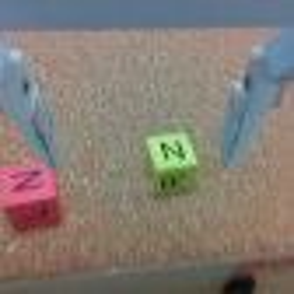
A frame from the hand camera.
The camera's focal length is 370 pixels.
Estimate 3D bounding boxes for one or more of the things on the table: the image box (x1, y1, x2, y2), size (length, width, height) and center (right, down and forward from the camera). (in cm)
- yellow-green letter cube: [144, 133, 200, 196], [3.7, 3.7, 3.5], [1.8, 1.6, 30.5] cm

